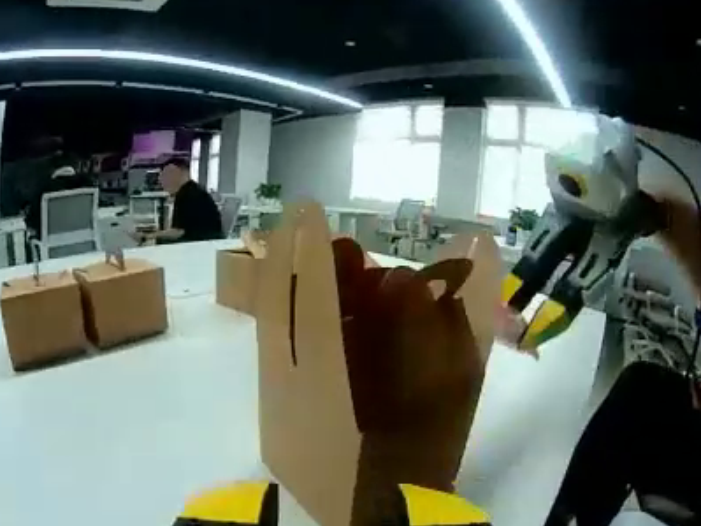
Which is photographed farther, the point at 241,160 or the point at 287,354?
the point at 241,160

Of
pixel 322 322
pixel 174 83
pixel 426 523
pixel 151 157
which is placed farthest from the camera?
pixel 174 83

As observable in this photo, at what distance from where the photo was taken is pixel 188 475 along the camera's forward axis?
191 millimetres

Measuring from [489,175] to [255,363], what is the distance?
4.918m

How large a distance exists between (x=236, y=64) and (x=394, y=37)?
6.065ft

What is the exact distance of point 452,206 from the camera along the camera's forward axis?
498.0 centimetres

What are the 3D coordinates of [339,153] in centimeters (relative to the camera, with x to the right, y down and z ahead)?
(-15.1, -177.2, 586.0)

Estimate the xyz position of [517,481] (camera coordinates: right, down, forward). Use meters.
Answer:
(0.123, 0.148, 0.211)

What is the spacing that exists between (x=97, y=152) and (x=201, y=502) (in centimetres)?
575.2

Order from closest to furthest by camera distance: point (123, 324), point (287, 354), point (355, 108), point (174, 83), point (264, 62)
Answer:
point (287, 354) → point (123, 324) → point (264, 62) → point (174, 83) → point (355, 108)

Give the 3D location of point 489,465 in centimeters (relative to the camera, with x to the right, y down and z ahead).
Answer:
(10.5, 14.3, 23.0)

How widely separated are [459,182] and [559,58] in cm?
229.4

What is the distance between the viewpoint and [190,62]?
11.230 feet

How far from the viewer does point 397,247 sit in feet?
16.609

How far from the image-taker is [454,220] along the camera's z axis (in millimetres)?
4926

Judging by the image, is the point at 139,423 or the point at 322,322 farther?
the point at 139,423

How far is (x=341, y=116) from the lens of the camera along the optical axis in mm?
5757

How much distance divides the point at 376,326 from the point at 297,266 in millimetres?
43

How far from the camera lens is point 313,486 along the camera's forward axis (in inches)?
6.69

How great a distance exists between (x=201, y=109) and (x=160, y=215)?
9.217 ft

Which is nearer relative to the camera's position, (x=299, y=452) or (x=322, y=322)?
(x=322, y=322)

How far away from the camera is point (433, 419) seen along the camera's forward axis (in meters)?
0.169

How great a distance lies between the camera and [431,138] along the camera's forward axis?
5099 mm
